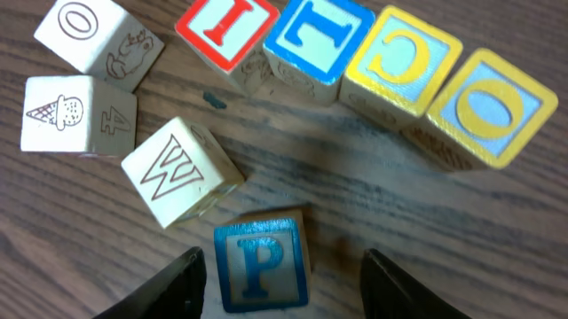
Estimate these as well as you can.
To put a marker next to the blue-bordered block @ (322, 27) on the side nearest the pale block @ (80, 111), should it go on the right or left of the blue-bordered block @ (322, 27) in the photo?
Answer: Left
Going straight to the pale block @ (80, 111) from the blue-bordered block @ (322, 27), does the wrist move toward the image's right or left side?
Answer: Left
